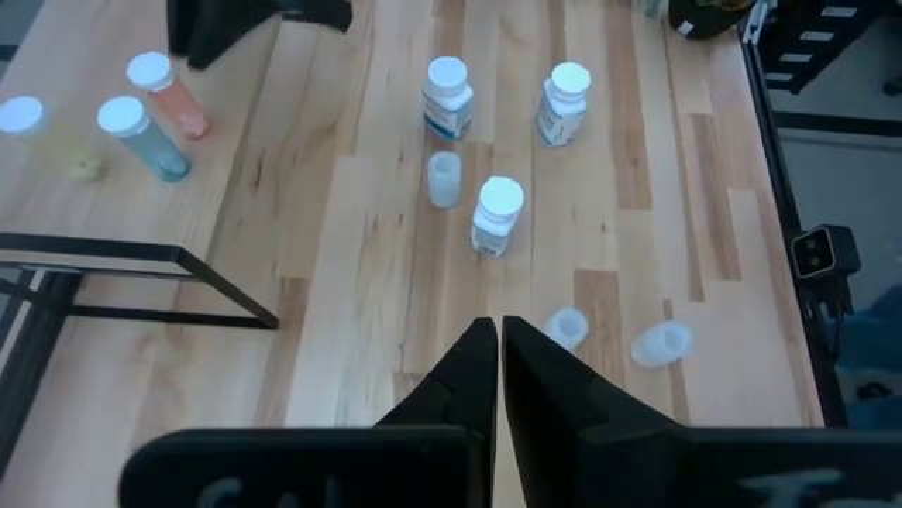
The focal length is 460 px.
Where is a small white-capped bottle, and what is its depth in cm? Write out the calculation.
Position in the image: (561, 107)
Opposite edges: (555, 145), (572, 62)
Size in pixels = sqrt((572 - 555)^2 + (145 - 62)^2) = 85 px
Physical size: about 8.9 cm
Distance from the camera = focal length * physical size / size in pixels = 460 * 8.9 / 85 = 48.2 cm
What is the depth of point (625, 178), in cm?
51.5
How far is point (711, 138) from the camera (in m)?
0.539
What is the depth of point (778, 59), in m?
0.736
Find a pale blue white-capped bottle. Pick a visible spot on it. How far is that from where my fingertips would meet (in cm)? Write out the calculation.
Where the fingertips would meet: at (497, 338), depth: about 11.0 cm
Pale blue white-capped bottle: at (127, 122), depth: about 27.5 cm
Ahead = object depth - fingertip depth = 27.5 - 11.0 = 16.5 cm
Right of the fingertips: about -20.9 cm
Down from the fingertips: about -10.2 cm
Total distance = sqrt(ahead^2 + right^2 + down^2) = sqrt(16.5^2 + (-20.9)^2 + (-10.2)^2) = 28.5 cm
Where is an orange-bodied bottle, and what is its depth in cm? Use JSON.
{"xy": [155, 78], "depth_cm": 28.8}
